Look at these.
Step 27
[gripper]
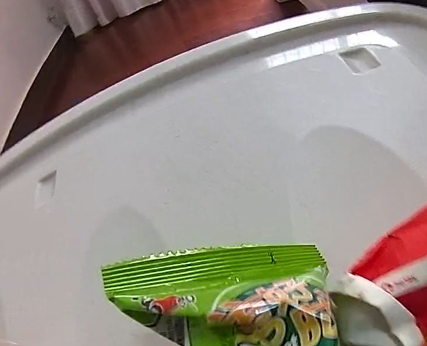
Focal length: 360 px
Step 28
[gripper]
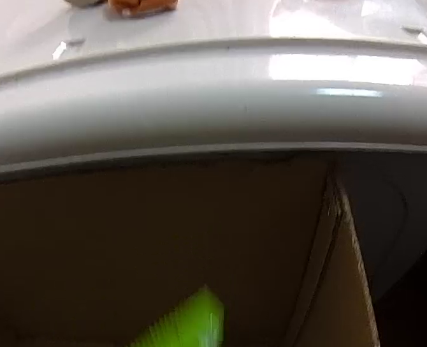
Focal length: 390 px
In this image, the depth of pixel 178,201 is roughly 231 mm.
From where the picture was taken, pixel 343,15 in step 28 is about 244 mm away.
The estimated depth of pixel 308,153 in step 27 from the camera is 172 mm.
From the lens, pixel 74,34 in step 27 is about 1706 mm away.
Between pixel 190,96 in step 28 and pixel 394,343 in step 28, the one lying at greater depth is pixel 394,343 in step 28.
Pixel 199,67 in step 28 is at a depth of 197 mm.
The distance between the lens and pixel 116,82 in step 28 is 195 mm.
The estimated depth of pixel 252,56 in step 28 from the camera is 204 mm.
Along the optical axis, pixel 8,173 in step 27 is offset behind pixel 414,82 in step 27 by 94 mm.
